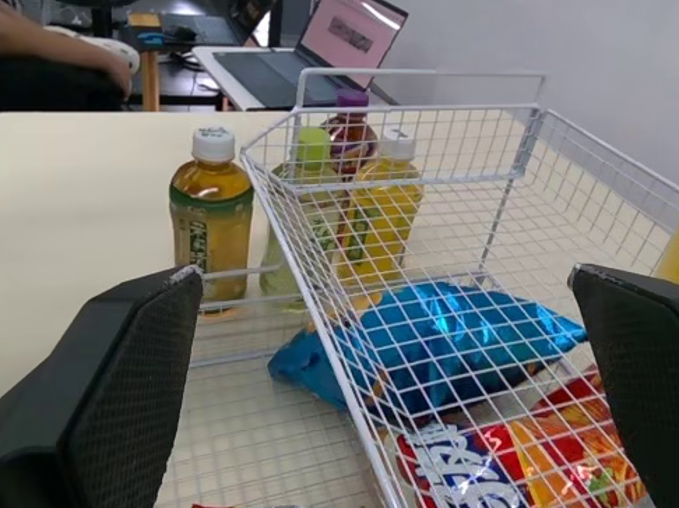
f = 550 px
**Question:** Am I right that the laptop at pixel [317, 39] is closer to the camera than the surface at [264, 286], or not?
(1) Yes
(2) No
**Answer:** (2) No

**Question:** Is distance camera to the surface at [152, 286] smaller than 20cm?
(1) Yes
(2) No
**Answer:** (1) Yes

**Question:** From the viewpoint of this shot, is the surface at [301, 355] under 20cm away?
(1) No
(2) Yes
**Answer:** (1) No

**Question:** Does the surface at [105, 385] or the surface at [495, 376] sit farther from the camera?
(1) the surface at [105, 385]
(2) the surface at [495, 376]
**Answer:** (2) the surface at [495, 376]

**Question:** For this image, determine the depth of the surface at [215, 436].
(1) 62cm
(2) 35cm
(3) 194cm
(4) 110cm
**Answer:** (2) 35cm

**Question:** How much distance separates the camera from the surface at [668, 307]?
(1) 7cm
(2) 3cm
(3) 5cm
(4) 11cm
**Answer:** (1) 7cm

